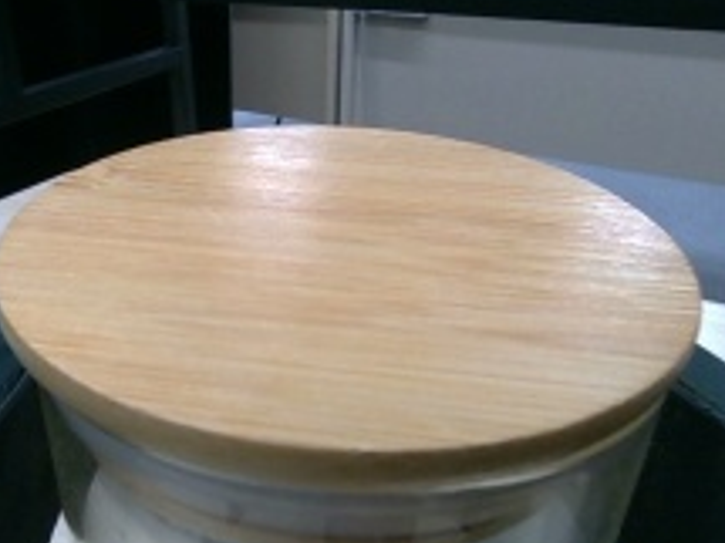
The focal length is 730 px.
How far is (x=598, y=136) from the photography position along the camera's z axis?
1.568m

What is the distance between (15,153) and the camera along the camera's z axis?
1245mm

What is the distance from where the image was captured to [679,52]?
144.6 centimetres

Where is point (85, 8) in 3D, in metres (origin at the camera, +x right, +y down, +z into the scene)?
(-0.516, -0.493, 1.321)

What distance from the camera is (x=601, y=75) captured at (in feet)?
4.970

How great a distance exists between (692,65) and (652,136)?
14.3 cm

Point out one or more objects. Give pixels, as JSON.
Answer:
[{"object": "jar", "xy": [349, 298]}]

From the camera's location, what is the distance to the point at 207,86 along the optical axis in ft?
4.776

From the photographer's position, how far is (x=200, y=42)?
4.632ft

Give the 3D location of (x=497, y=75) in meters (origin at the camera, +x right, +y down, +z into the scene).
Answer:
(0.272, -0.405, 1.595)

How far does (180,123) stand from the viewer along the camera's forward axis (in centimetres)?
42.0

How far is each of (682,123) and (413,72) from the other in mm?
544

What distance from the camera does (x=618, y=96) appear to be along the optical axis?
1.520 metres

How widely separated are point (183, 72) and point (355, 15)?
1343mm
